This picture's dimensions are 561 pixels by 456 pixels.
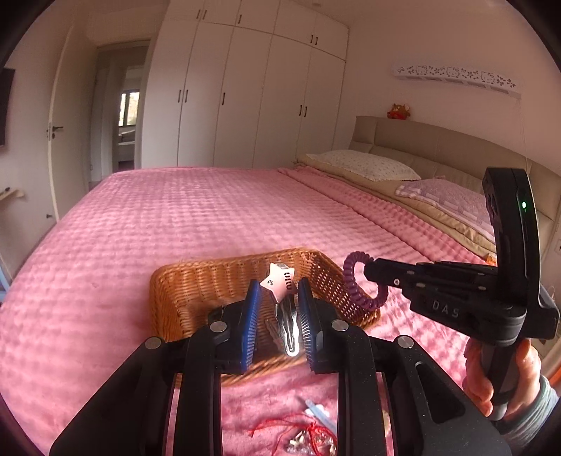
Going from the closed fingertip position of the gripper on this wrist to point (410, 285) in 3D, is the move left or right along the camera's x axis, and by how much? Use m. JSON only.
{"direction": "right", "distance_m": 0.099}

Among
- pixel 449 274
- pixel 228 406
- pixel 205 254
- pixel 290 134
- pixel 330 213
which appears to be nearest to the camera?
pixel 449 274

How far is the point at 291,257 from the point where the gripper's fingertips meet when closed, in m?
0.25

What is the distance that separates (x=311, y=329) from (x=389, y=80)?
90.19 inches

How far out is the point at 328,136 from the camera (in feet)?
7.62

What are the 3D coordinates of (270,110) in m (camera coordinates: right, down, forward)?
(-0.102, -1.222, 1.921)

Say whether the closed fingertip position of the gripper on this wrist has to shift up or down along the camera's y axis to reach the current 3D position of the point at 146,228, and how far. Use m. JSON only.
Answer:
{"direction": "up", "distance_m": 0.043}

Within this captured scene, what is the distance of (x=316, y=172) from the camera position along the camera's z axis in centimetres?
139.2

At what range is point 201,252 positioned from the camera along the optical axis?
431 millimetres

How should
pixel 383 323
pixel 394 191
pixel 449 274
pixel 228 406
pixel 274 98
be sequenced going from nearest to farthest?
pixel 449 274 < pixel 228 406 < pixel 383 323 < pixel 394 191 < pixel 274 98

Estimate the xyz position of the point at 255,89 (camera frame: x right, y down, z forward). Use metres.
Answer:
(-0.245, -1.383, 1.757)

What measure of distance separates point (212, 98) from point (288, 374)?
208.7cm

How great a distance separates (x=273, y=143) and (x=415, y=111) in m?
1.44

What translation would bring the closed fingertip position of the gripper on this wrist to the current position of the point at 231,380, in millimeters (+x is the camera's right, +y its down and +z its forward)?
(-44, 99, 28)

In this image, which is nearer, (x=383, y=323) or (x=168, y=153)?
(x=383, y=323)

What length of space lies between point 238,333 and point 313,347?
0.099 feet

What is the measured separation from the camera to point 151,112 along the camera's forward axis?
4.734ft

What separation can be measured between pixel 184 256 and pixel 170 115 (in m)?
1.76

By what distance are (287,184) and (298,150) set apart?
1316 mm

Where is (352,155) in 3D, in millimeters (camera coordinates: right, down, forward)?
(483, -508, 1320)

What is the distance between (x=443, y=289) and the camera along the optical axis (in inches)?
4.39

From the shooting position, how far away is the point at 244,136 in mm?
1951

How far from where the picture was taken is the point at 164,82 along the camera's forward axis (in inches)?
53.64

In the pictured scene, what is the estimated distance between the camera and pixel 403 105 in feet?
4.74

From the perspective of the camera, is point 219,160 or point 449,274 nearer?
point 449,274

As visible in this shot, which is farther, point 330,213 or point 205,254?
point 330,213

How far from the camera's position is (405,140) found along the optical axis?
135.2 centimetres
